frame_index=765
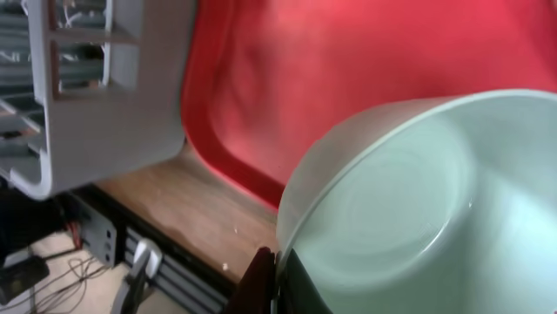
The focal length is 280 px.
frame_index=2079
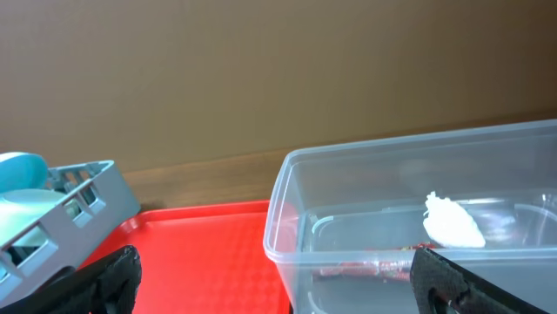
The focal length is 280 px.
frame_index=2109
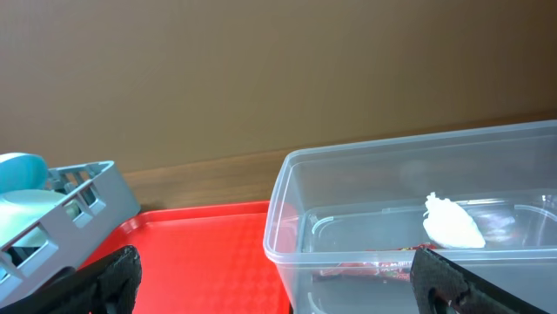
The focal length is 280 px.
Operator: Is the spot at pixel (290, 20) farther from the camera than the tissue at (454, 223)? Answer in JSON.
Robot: {"result": true}
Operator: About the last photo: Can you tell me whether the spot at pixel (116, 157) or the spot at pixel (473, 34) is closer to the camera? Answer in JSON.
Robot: {"result": "spot at pixel (473, 34)"}
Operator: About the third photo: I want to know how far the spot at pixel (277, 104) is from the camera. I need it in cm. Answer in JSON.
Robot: {"result_cm": 59.6}
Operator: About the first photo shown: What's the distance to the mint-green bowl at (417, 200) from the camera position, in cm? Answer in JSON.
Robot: {"result_cm": 13.2}
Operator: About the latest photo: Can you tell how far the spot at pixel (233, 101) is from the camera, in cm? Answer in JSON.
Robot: {"result_cm": 60.1}
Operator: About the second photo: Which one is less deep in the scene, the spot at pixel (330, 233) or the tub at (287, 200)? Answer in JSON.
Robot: {"result": "tub at (287, 200)"}
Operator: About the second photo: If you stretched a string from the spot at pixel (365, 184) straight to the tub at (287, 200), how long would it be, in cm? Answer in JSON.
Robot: {"result_cm": 12.5}
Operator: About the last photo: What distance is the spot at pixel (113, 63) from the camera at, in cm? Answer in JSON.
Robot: {"result_cm": 59.1}
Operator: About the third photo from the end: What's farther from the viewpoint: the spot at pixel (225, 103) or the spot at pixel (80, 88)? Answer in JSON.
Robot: {"result": "spot at pixel (225, 103)"}
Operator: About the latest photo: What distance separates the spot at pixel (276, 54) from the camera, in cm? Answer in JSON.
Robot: {"result_cm": 55.1}
